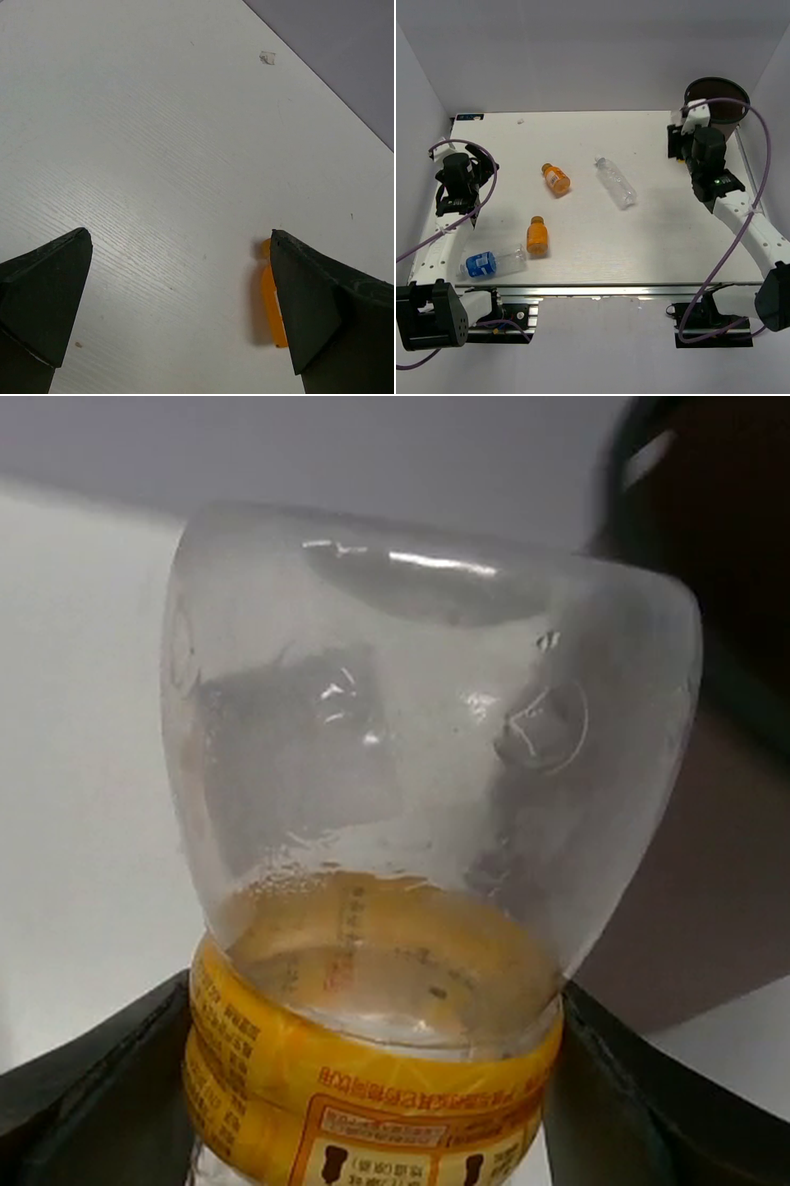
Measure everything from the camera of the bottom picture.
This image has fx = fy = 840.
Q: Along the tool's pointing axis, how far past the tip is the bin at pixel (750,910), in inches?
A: 3.4 inches
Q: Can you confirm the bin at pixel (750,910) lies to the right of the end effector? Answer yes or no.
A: yes
